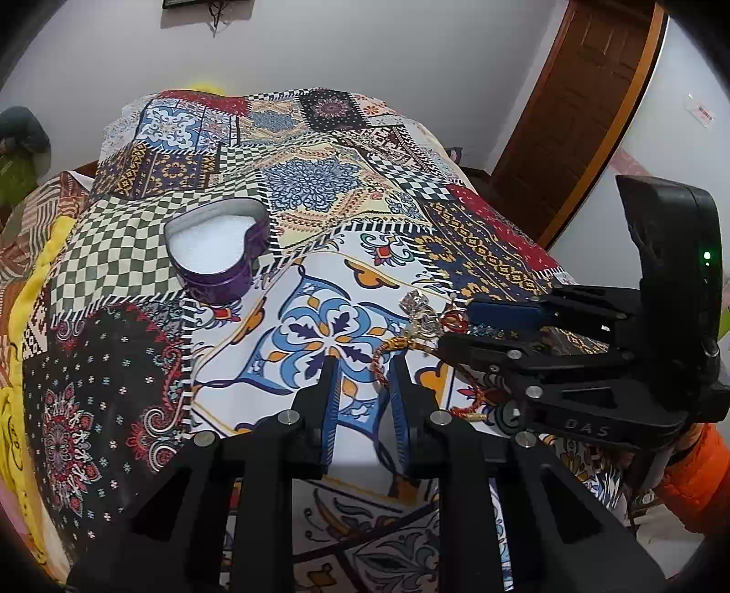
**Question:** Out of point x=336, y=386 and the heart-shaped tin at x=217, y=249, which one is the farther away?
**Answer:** The heart-shaped tin at x=217, y=249.

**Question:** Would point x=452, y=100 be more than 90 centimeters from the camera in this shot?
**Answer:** Yes.

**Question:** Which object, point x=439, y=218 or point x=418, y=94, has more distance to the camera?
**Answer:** Point x=418, y=94.

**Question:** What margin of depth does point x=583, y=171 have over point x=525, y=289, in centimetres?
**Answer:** Approx. 96.0 centimeters.

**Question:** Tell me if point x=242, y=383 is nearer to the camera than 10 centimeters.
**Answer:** No.

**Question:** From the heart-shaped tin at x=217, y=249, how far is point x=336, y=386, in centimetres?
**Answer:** Approx. 16.3 centimeters.

